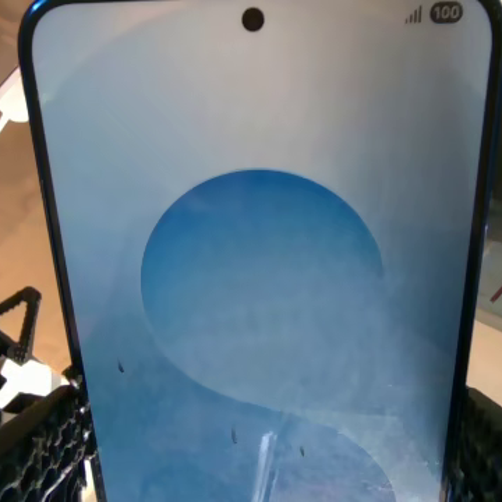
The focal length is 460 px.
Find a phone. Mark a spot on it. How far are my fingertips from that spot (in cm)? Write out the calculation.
Where the fingertips would meet: at (268, 412), depth ~ 9.5 cm
Phone: at (264, 130), depth ~ 7.4 cm
Forward = object depth - fingertip depth = 7.4 - 9.5 = -2.1 cm
Right of the fingertips ~ -0.1 cm
Down from the fingertips ~ -5.4 cm
Total distance = sqrt(forward**2 + right**2 + down**2) = sqrt((-2.1)**2 + (-0.1)**2 + (-5.4)**2) = 5.8 cm
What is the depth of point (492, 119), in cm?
7.2
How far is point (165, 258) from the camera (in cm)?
8.1
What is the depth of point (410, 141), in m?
0.074
